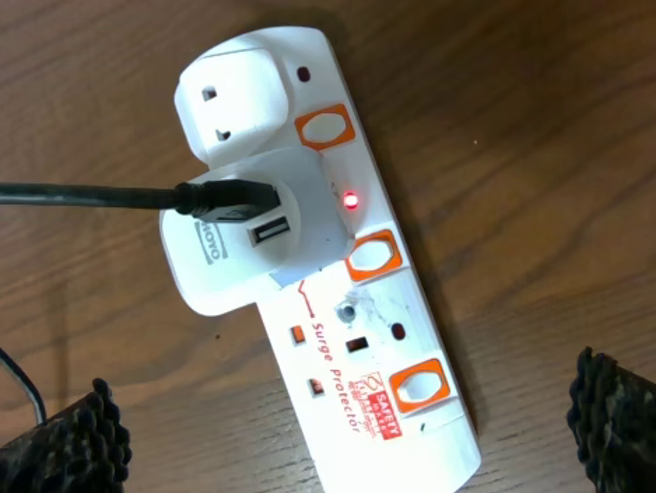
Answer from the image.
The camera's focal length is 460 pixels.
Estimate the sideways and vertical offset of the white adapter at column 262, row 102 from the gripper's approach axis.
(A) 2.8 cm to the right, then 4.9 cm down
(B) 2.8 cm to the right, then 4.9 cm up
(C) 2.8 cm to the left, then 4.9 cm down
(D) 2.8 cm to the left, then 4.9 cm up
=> (D)
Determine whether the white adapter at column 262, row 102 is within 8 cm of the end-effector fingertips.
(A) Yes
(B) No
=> (B)
